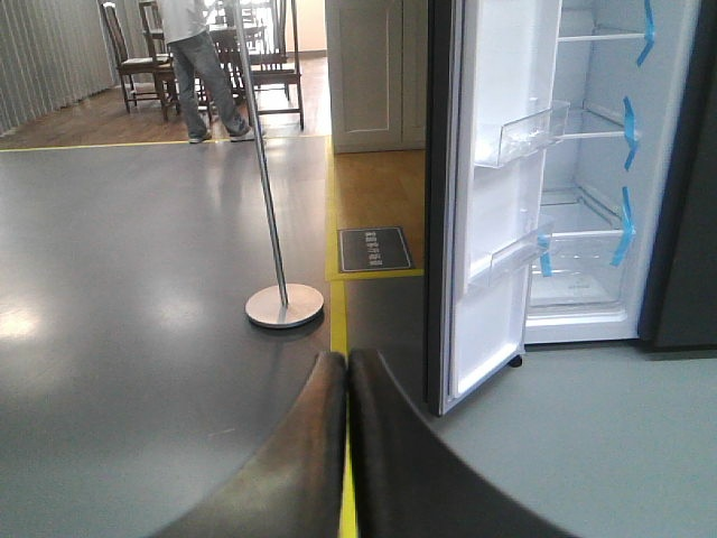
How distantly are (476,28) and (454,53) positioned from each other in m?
0.06

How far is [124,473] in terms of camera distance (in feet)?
4.37

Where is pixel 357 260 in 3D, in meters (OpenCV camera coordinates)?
(0.054, 0.063, 2.411)

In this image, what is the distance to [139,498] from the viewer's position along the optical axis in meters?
1.26

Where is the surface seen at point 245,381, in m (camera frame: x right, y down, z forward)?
(-0.293, 0.398, 1.633)

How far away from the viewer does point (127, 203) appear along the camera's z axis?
10.679 feet

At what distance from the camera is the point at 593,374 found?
1545 mm

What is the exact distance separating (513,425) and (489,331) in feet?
0.78

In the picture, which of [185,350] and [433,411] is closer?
[433,411]

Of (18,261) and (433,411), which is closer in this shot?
(433,411)

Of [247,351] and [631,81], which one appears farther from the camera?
[247,351]

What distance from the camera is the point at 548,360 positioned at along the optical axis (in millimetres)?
1611

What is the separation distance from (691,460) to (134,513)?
1245 millimetres

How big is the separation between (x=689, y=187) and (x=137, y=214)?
8.504 feet

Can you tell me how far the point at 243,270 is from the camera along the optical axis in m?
2.36

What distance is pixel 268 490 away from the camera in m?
0.07

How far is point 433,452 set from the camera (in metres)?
0.06
